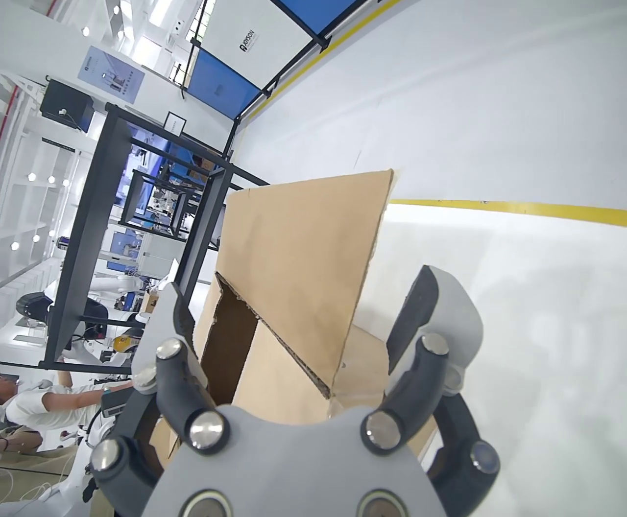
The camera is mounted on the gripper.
Estimate the camera's range to the spot at pixel column 304, row 399.
About 140 mm
Which one is less deep in the scene, the spot at pixel column 438, row 338 or the spot at pixel column 296, row 37?
The spot at pixel column 438, row 338
Which is at less depth: the spot at pixel column 192, row 127 or the spot at pixel column 503, row 137?
The spot at pixel column 503, row 137
I wonder if the spot at pixel column 497, row 98 is further away from the camera than the spot at pixel column 499, row 485. Reply YES or NO.
YES
